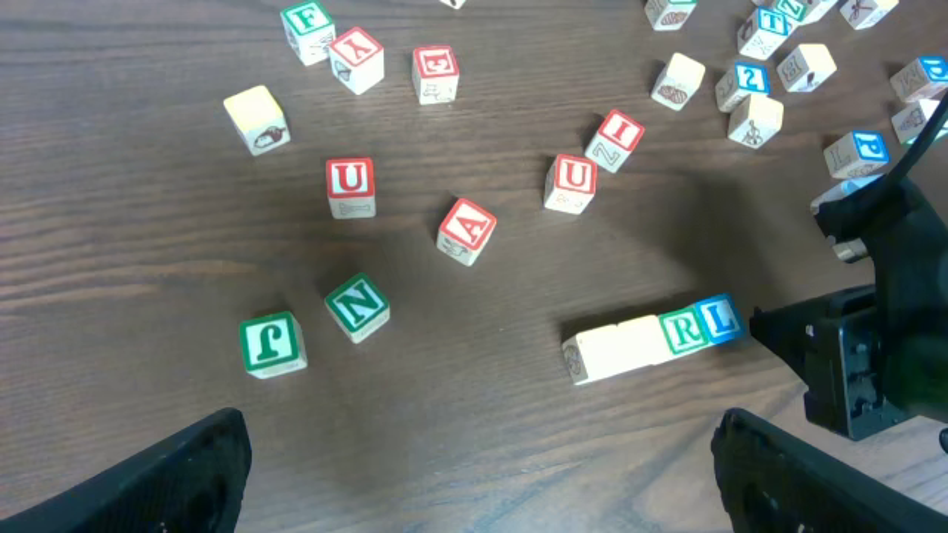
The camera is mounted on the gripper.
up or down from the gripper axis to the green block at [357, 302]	down
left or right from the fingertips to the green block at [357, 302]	left
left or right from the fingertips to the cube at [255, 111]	left
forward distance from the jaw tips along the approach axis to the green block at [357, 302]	18.0 cm
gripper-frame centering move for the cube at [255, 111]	left: 15.0 cm, then up: 2.4 cm
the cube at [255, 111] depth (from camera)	32.3 cm
